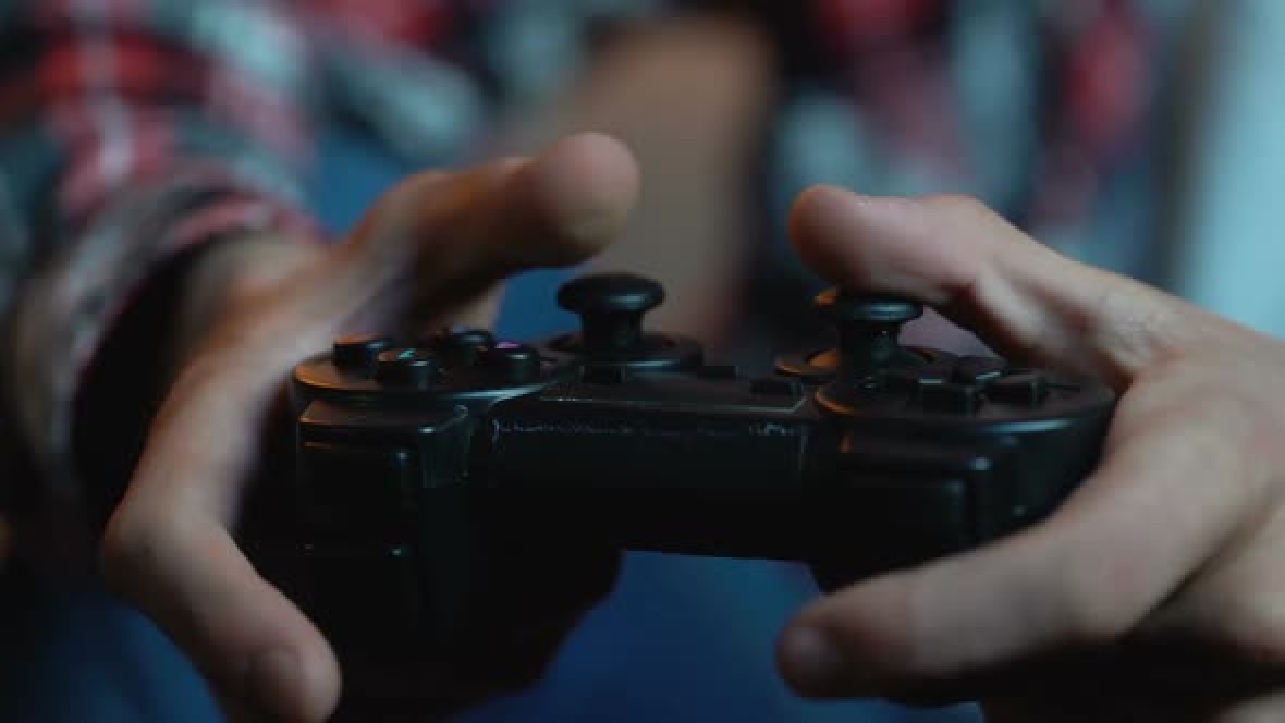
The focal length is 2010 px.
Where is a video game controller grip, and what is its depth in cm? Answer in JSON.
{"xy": [656, 458], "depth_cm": 34.6}
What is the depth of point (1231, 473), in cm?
34.3
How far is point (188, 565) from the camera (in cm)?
35.7
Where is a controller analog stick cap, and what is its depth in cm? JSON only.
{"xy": [610, 310], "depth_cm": 39.0}
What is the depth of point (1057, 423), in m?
0.33
